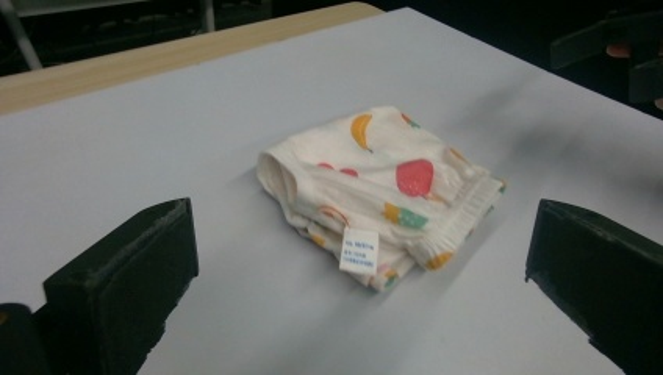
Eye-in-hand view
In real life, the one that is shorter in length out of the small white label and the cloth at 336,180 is the small white label.
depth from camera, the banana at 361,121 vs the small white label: farther
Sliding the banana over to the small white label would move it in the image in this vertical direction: down.
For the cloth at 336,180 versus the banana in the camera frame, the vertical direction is down.
